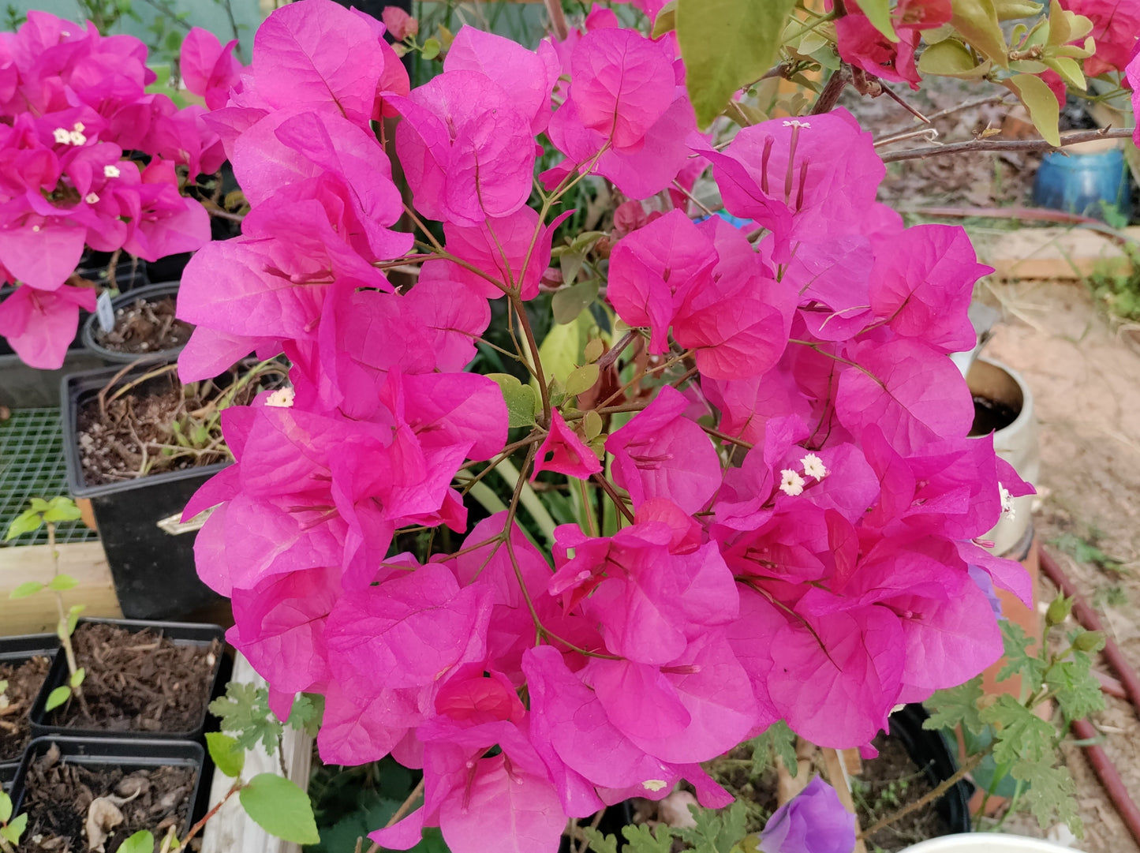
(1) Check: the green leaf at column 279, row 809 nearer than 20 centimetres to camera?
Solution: No
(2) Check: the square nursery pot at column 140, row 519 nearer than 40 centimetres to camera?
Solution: No
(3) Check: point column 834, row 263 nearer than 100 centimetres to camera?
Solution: Yes
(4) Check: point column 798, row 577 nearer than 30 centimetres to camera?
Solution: No
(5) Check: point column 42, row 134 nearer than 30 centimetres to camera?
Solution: No
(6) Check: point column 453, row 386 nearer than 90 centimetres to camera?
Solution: Yes
